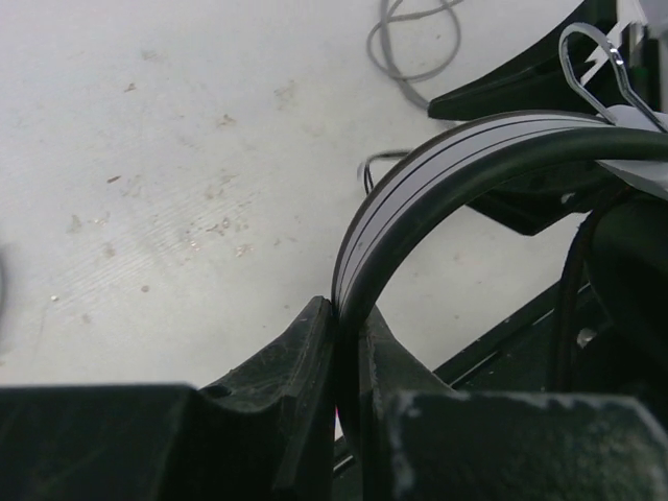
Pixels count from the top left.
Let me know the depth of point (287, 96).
493 mm, roughly.
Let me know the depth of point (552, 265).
558 mm, roughly.
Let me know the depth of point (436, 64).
534 mm, roughly.
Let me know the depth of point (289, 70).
494 mm, roughly.
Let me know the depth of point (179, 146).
465 mm, roughly.
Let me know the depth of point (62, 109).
443 mm, roughly.
